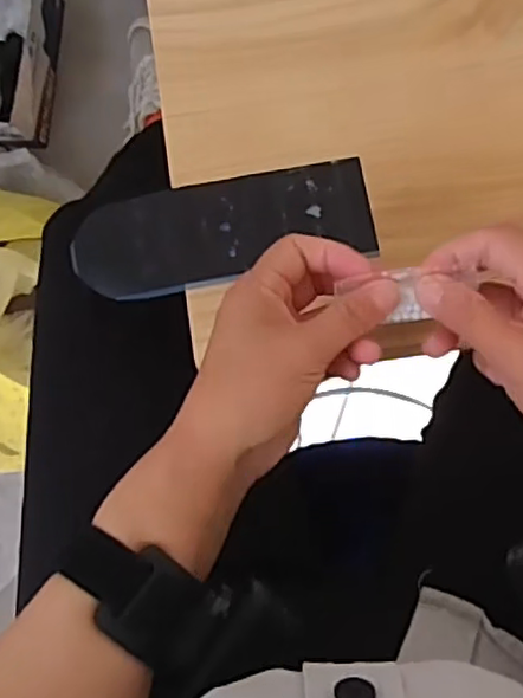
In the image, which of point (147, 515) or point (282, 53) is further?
point (282, 53)

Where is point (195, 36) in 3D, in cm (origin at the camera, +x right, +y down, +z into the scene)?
(-4.0, -19.1, 44.0)

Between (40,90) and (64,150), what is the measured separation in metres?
0.08

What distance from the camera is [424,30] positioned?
1.382 ft

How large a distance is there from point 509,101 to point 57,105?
0.76 m

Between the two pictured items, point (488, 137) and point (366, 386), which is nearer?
point (488, 137)

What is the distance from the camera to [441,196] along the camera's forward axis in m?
0.42

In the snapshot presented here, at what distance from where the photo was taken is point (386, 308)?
0.34 metres

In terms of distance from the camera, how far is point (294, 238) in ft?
1.18

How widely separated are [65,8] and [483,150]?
0.81 m

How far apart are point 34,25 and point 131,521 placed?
2.725 ft

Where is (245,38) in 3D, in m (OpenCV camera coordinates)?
(-0.010, -0.188, 0.437)

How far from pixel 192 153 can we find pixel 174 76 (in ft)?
0.16

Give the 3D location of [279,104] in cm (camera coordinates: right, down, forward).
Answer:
(1.1, -14.6, 43.5)

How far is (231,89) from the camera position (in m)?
0.44

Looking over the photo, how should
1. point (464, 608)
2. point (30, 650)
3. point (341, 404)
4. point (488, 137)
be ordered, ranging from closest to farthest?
point (30, 650)
point (464, 608)
point (488, 137)
point (341, 404)

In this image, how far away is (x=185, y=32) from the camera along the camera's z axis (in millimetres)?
441

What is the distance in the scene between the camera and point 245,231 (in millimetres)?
434

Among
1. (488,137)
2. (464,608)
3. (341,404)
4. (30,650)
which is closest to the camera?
(30,650)

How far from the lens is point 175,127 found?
0.44 m

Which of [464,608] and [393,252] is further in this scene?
[393,252]

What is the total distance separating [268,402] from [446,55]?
0.796 ft

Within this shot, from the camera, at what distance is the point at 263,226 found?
433mm
